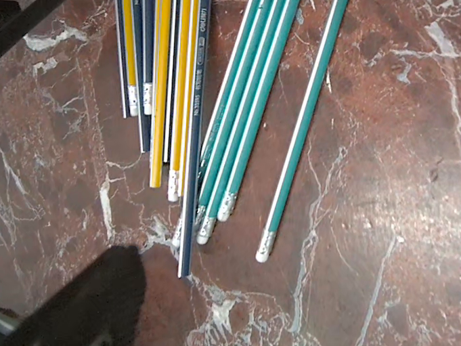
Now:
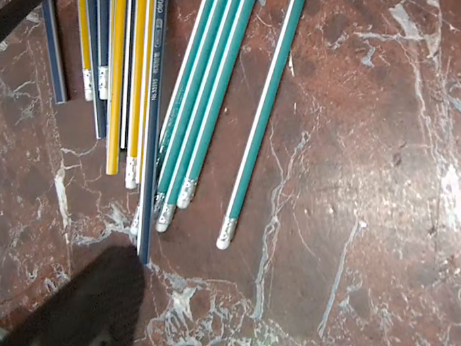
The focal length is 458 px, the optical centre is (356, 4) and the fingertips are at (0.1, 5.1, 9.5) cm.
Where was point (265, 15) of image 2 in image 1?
[303, 34]
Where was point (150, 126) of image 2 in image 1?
[192, 140]
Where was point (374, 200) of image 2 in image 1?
[411, 215]
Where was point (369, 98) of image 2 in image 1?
[405, 114]
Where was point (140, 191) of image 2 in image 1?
[182, 204]
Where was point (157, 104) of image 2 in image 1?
[198, 119]
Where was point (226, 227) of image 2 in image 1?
[265, 240]
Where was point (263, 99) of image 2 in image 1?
[301, 116]
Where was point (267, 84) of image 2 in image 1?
[305, 100]
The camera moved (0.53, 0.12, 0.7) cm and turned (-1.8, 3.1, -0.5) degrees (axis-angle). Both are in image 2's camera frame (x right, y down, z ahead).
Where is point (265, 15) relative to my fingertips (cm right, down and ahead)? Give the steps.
Match in image 1: (303, 34)
Lens distortion: small
With the camera's turn undone = (303, 34) rotated by (1.8, -3.1, 0.5) degrees = (278, 19)
Disparity in x = 278 - 265 = 13 px
Pixels from centre = 278 - 356 = -78 px
Depth = (focal length * move right - pixels from centre * move ahead) / disparity = (458 * 0.53 - (-78) * 0.7) / 13 = (242.74 - (-54.6)) / 13 = 297.34 / 13 = 22.9 cm
Right of the camera = (x - centre x) * depth / focal length = (265 - 356) * 22.9 / 458 = -4.5 cm
Down from the camera = (y - centre y) * depth / focal length = (15 - 4) * 22.9 / 458 = 0.5 cm
Offset = (right, down, depth) - fingertips = (-4.5, 0.5, 22.9) - (0.1, 5.1, 9.5) = (-4.6, -4.6, 13.4) cm
If I closed now, would that point be between the fingertips? no
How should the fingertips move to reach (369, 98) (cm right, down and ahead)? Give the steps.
Match in image 1: (405, 114)
Lens distortion: small, but non-square pixels can throw off triangulation
Estimated depth ~ 20.8 cm
Right of the camera ~ 0.6 cm
Down from the camera ~ 4.0 cm
Offset = (right, down, depth) - fingertips = (0.6, 4.0, 20.8) - (0.1, 5.1, 9.5) = (0.5, -1.1, 11.3) cm
If I closed now, would that point be between the fingertips? no
